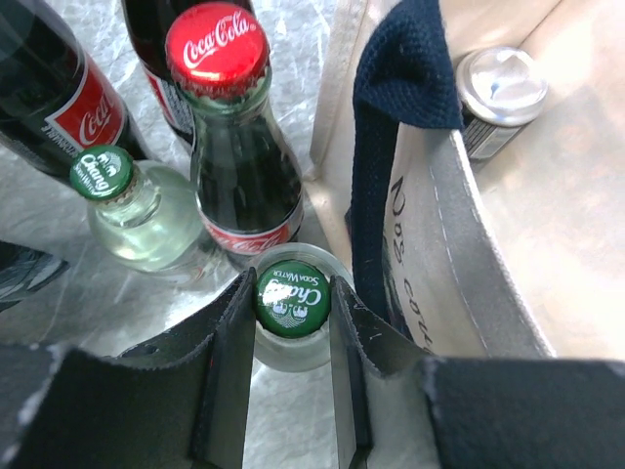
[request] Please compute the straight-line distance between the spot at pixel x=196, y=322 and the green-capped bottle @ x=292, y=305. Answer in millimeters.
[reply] ~28 mm
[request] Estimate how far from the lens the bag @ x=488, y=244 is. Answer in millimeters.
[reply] Close to 79 mm.
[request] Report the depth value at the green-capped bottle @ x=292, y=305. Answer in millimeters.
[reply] Maybe 107 mm.
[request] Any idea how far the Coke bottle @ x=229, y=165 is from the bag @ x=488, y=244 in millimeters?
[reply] About 98 mm.
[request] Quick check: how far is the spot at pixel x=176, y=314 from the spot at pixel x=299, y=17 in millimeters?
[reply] Roughly 325 mm in a straight line.
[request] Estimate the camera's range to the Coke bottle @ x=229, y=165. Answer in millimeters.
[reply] Close to 143 mm.
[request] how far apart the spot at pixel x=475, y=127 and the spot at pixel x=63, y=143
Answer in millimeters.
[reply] Close to 226 mm.
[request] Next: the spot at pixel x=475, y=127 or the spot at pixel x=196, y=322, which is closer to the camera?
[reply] I'd say the spot at pixel x=196, y=322.
